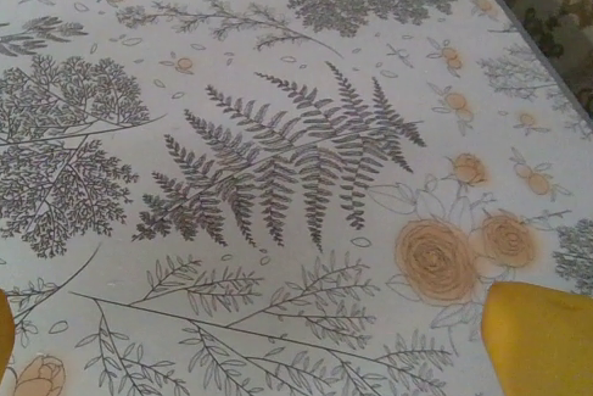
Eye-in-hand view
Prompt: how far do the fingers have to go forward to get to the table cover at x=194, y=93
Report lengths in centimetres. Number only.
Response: 16.6

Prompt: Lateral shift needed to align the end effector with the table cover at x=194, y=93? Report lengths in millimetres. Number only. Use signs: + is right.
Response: -25

